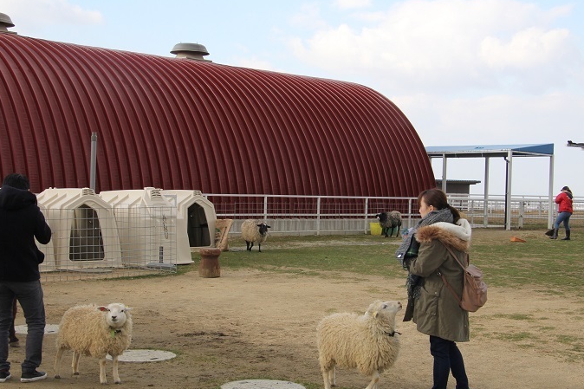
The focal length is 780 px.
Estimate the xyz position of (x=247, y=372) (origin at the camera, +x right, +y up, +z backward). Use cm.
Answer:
(-45, -179, -781)

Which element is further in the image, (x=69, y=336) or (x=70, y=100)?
(x=70, y=100)

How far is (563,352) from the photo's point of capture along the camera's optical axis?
898 centimetres

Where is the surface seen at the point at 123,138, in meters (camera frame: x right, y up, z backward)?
(-5.56, 1.86, -25.55)

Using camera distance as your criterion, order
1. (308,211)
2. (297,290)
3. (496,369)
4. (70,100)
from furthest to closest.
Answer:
(308,211) → (70,100) → (297,290) → (496,369)

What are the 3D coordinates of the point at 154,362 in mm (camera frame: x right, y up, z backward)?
(-1444, -1768, -8140)

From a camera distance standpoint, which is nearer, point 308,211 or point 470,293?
point 470,293

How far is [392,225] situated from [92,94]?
1182 centimetres

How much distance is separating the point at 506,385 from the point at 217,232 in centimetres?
1653

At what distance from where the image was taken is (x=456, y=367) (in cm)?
679

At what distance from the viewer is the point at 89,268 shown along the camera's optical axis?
16741mm

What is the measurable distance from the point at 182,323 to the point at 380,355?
15.1 ft

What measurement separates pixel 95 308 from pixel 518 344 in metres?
5.02

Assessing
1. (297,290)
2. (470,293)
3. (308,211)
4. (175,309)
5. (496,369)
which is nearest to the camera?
(470,293)

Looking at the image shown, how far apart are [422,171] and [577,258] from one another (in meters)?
14.7

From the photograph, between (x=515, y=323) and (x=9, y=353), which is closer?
(x=9, y=353)

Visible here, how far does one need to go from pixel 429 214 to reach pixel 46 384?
384 centimetres

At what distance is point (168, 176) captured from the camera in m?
26.0

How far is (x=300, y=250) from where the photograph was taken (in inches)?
882

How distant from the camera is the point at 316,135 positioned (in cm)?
3192

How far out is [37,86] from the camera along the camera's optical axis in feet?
81.3

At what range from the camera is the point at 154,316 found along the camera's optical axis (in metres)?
11.1

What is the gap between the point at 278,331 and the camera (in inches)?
398
